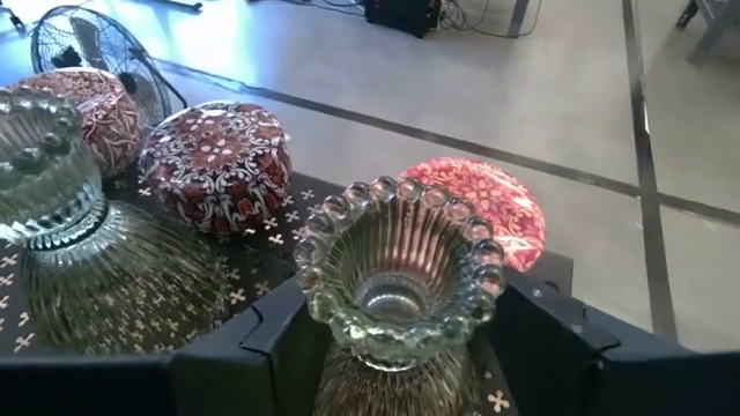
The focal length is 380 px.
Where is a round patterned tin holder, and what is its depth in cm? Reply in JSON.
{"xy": [216, 169], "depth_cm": 15.1}
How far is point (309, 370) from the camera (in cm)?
7.9
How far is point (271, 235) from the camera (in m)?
0.180
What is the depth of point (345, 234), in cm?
7.7
